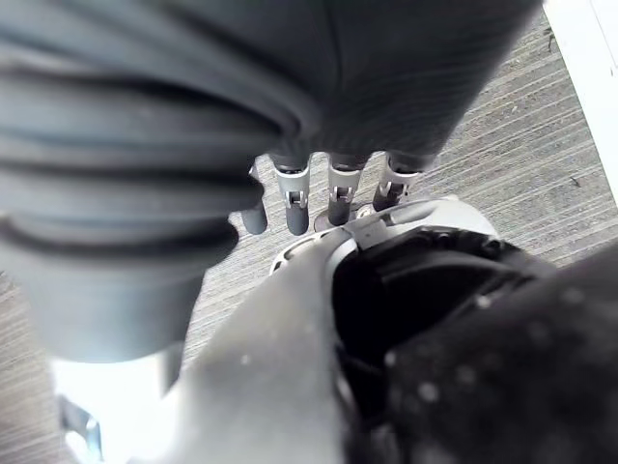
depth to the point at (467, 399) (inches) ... 1.3
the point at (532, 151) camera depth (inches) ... 21.9
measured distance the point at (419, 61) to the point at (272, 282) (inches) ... 2.7
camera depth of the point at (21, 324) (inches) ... 28.8
